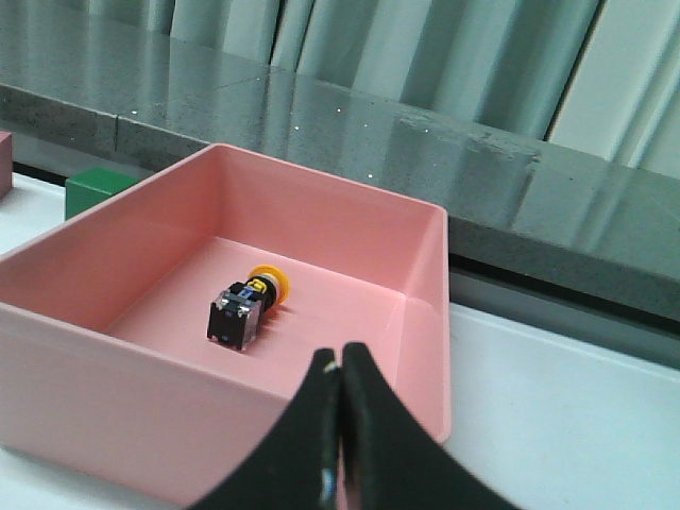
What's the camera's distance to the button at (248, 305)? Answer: Approximately 388 millimeters.
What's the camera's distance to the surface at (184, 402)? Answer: Approximately 231 millimeters.
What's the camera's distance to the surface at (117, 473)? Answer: Approximately 265 millimeters.
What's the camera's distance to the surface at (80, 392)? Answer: Approximately 243 millimeters.
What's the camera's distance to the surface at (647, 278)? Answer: Approximately 505 millimeters.
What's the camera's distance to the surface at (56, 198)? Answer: Approximately 553 millimeters.
